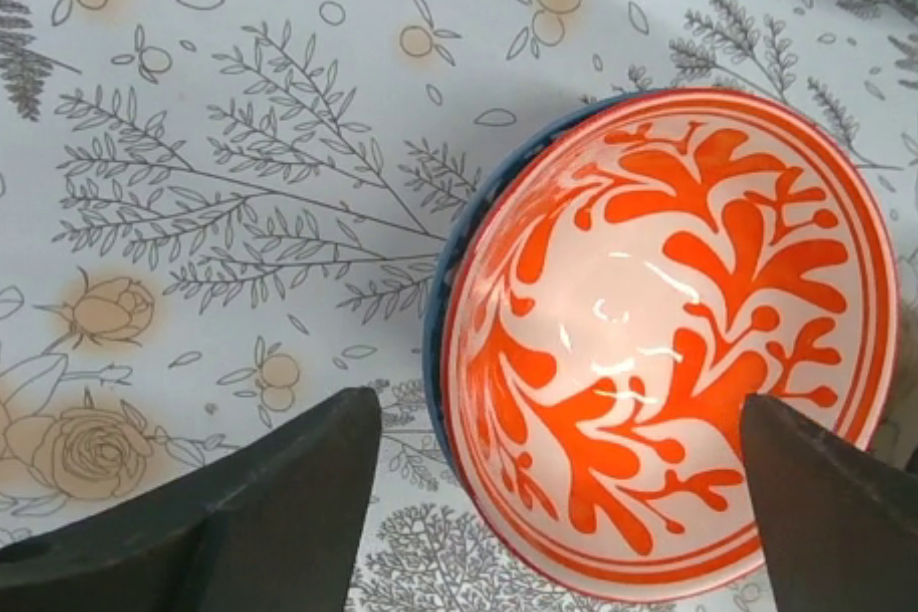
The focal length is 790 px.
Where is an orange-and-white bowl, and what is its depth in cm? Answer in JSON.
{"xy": [685, 261], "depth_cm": 21.5}
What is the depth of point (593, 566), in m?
0.176
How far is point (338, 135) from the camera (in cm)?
21.1
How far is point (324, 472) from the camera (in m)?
0.119
